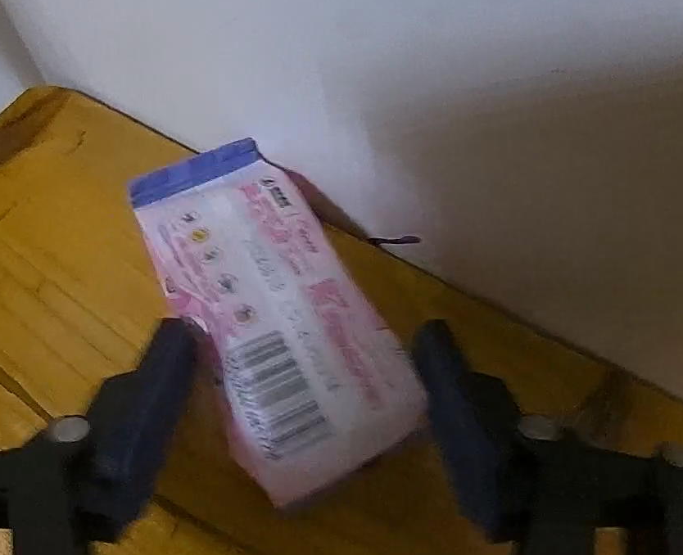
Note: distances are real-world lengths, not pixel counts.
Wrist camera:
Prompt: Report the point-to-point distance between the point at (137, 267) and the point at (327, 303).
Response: approx. 0.057 metres

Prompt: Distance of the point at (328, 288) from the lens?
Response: approx. 0.123 metres

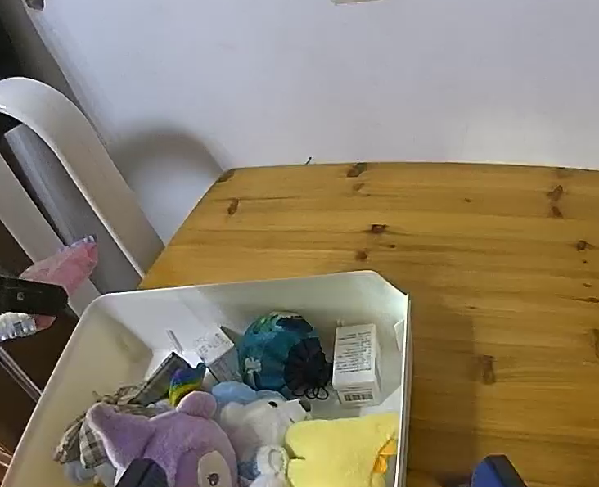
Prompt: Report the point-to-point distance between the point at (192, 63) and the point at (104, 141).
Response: approx. 0.260 metres

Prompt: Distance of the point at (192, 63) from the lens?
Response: approx. 0.694 metres

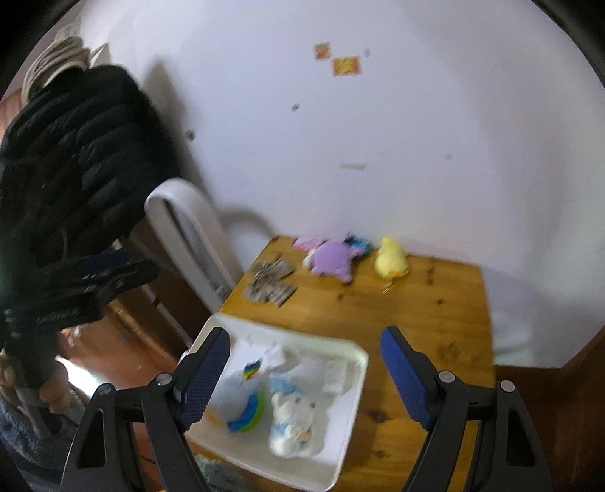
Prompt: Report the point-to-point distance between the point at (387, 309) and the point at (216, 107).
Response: approx. 0.695 metres

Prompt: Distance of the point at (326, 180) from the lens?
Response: approx. 0.568 metres

